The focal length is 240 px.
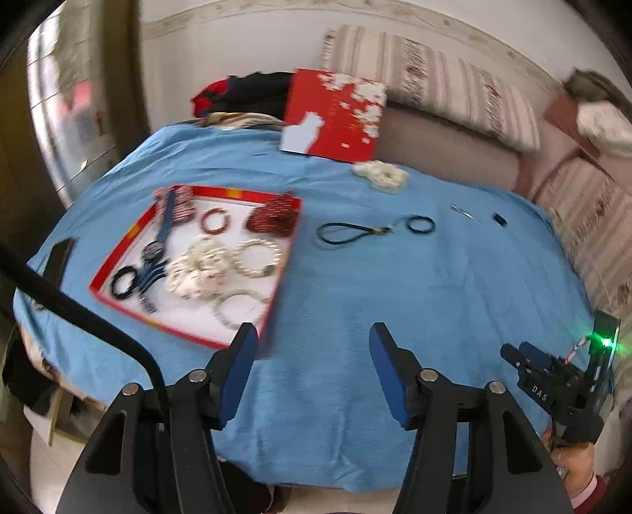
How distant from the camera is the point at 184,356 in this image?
0.230m

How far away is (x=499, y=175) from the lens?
0.590m

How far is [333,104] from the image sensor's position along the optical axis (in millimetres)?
505

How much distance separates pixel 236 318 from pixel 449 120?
0.743 m

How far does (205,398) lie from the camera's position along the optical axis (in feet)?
0.209

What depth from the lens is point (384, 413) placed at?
0.704 feet

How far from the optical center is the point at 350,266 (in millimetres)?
349

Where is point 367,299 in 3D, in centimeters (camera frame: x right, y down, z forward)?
(7.0, 4.5, 31.3)

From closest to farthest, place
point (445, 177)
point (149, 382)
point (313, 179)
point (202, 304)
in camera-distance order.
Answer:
1. point (149, 382)
2. point (202, 304)
3. point (313, 179)
4. point (445, 177)

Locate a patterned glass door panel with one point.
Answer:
(66, 118)

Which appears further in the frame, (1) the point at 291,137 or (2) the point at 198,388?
(1) the point at 291,137

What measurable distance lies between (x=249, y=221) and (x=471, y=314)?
1.206ft

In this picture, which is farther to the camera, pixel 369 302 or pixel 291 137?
pixel 291 137

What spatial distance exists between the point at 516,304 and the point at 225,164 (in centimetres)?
68.7

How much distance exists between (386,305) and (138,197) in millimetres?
523

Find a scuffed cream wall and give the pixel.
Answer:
(245,43)

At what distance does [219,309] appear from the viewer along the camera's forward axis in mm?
272

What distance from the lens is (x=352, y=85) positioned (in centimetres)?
47.6

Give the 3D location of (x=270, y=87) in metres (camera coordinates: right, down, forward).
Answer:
(-0.150, -0.602, 0.655)
